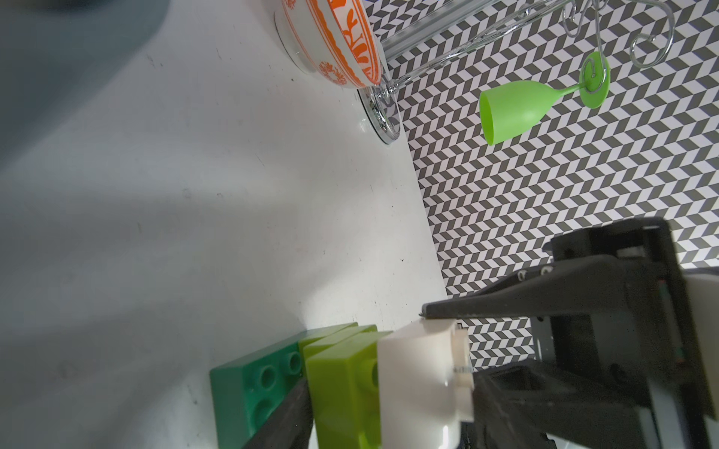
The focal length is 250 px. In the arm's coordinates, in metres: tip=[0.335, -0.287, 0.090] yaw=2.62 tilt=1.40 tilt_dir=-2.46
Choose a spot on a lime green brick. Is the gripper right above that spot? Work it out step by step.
Lime green brick: at (343, 368)
Going straight down, the gripper lands at: (250, 399)
Error right in the image ≈ -0.023 m (as if seen from straight overhead; perspective puts the point's pixel right of the landing spot)
Error up in the image ≈ 0.000 m
Image right, in the arm's axes = (cos(yaw), sin(yaw)) = (cos(2.62), sin(2.62)) = (-0.867, 0.498)
Image up, in the arm's axes = (-sin(yaw), cos(yaw)) = (-0.498, -0.867)
Move = error right × image right + error up × image up = -0.023 × (-0.867, 0.498) + 0.000 × (-0.498, -0.867) = (0.020, -0.011) m
Target = tip + move = (0.335, -0.287) + (0.020, -0.011) = (0.355, -0.298) m
Distance to move = √(0.020² + (-0.011)²) = 0.023 m
Lined up (within 0.02 m)? 0.023 ≥ 0.02, so no
